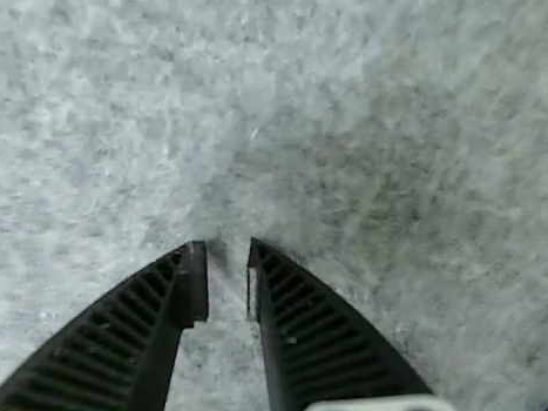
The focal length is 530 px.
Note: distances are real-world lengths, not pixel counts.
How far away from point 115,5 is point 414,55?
0.065 m

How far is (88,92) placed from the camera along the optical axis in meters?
0.115

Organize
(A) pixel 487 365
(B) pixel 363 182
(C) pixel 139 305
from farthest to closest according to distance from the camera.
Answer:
(A) pixel 487 365 → (B) pixel 363 182 → (C) pixel 139 305

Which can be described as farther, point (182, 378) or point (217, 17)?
point (182, 378)

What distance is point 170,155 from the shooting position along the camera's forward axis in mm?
123

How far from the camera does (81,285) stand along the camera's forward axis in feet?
0.448

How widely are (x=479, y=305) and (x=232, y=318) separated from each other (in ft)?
0.214

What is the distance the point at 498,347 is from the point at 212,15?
11.7cm

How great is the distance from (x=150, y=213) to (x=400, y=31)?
0.233 feet

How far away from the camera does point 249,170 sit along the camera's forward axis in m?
0.127

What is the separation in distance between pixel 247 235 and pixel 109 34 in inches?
2.27

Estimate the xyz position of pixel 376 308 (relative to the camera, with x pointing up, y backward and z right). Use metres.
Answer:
(-0.027, -0.147, 0.027)

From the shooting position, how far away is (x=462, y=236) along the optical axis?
14.0 cm

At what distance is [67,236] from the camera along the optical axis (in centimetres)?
13.0

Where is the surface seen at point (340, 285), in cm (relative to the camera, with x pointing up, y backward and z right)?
(-2.1, -14.3, 1.7)

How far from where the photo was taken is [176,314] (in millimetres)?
113

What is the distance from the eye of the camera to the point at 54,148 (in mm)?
120

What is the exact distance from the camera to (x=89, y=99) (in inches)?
4.55

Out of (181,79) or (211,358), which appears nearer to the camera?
(181,79)

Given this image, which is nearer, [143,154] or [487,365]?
[143,154]

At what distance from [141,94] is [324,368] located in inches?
2.70

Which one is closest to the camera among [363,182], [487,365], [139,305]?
[139,305]

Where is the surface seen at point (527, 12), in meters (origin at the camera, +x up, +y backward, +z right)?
(0.041, -0.117, 0.054)
